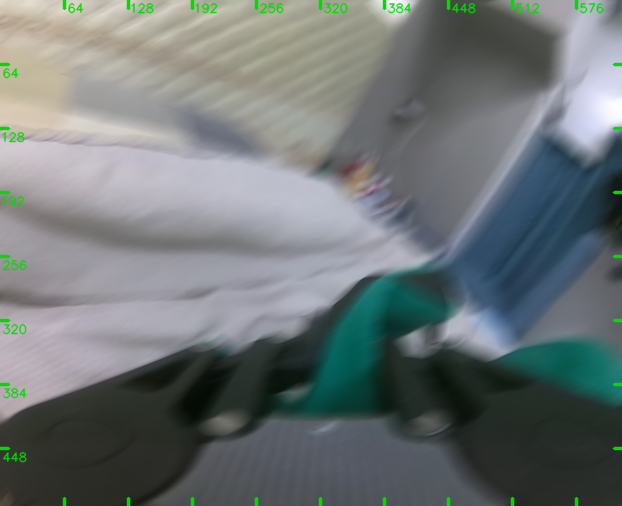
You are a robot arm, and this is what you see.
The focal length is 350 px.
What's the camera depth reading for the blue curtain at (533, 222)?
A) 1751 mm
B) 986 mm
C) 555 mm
A) 1751 mm
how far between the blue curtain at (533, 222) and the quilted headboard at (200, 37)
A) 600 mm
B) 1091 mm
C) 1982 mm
C) 1982 mm
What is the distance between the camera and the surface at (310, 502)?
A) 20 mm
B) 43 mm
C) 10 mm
B) 43 mm
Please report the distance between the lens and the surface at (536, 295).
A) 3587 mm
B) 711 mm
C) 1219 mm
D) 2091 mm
C) 1219 mm
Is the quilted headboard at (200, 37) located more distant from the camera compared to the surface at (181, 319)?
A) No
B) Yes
B) Yes
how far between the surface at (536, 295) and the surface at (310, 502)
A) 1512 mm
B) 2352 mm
A) 1512 mm
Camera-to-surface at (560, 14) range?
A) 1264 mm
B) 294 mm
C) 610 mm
C) 610 mm
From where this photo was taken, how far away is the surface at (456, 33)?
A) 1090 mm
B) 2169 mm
A) 1090 mm
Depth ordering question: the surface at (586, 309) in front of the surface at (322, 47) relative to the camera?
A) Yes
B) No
B) No
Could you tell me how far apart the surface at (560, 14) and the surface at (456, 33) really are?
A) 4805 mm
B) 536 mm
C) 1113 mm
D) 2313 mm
B) 536 mm
